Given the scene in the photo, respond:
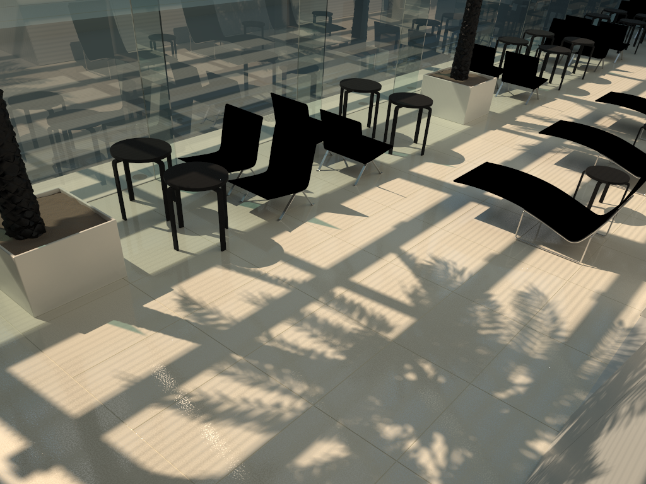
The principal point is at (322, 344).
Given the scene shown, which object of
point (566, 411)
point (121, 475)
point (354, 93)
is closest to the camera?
point (121, 475)

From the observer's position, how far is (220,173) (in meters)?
5.92

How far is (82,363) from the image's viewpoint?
4663mm

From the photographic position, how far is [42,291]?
16.4 feet

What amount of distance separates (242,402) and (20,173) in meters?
2.71

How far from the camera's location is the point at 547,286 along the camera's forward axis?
6.03m

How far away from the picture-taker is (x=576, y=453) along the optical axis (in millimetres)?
3001

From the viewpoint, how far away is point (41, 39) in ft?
18.5

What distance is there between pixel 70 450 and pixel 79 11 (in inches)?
185

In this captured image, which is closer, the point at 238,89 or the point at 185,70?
the point at 185,70

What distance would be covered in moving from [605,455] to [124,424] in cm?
328

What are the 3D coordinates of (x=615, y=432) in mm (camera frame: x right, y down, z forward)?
(1332, 403, 2506)

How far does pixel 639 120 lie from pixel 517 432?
9.58 meters

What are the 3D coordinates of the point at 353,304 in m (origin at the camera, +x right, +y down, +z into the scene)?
(0.31, -0.41, 5.56)

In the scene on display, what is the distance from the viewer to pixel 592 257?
659 cm

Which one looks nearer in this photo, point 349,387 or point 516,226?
point 349,387

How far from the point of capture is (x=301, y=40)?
8286mm

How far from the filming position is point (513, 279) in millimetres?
6099

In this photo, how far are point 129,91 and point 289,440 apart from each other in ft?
16.3

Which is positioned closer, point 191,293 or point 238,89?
point 191,293

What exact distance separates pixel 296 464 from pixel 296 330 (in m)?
1.55

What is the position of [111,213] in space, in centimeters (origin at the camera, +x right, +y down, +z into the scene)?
(-257, -159, 669)

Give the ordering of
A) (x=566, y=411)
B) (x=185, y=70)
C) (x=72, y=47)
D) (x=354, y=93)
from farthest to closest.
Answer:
1. (x=354, y=93)
2. (x=185, y=70)
3. (x=72, y=47)
4. (x=566, y=411)
